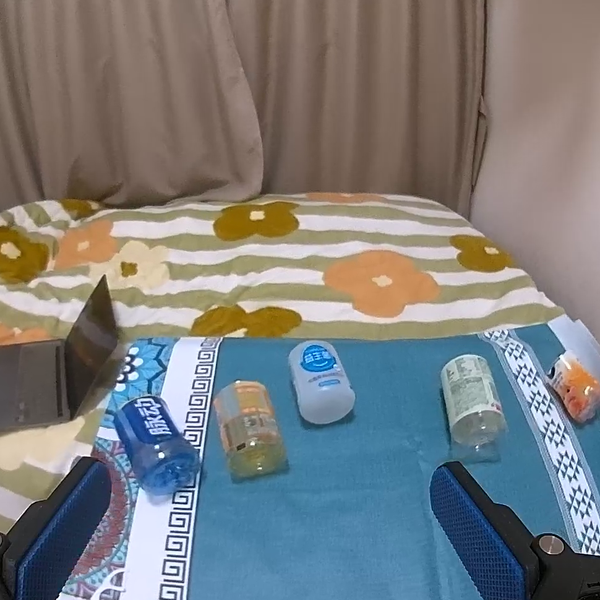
Length of the yellow-orange cup seen at (x=249, y=437) (longest side), in millimeters? Format: JSON Answer: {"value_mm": 97}
How far does the white-blue cup seen at (x=319, y=383) extend at its longest, in millimeters? Format: JSON Answer: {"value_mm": 92}
Ranking the white-blue cup seen at (x=319, y=383) and the blue cup seen at (x=156, y=444) by distance from the camera, which comes out farther? Format: JSON Answer: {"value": "white-blue cup"}
Which of the table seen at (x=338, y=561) and the flowered quilt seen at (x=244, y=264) is at the front, depth-wise? Format: JSON Answer: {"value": "table"}
I'm curious how wide the yellow-orange cup seen at (x=249, y=437) is. Give it in millimeters. Format: JSON Answer: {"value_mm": 55}
Pick the nearer of the yellow-orange cup seen at (x=249, y=437) and the open laptop. Format: JSON Answer: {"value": "yellow-orange cup"}
Estimate the white-blue cup seen at (x=319, y=383)'s real width, not how big it looks in the image. Give it in millimeters. Format: JSON Answer: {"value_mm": 56}
